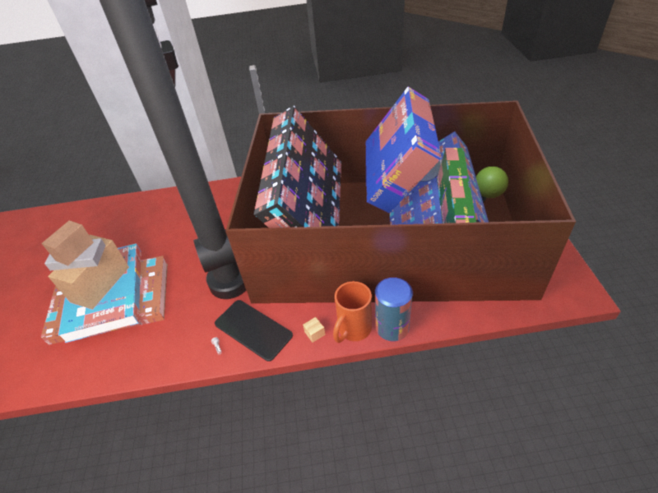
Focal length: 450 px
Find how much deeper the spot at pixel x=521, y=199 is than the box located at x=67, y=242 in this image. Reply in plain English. by 16.0 cm
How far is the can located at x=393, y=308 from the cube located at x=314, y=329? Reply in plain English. About 17.1 cm.
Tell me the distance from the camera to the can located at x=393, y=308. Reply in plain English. Looks like 78.6 cm.
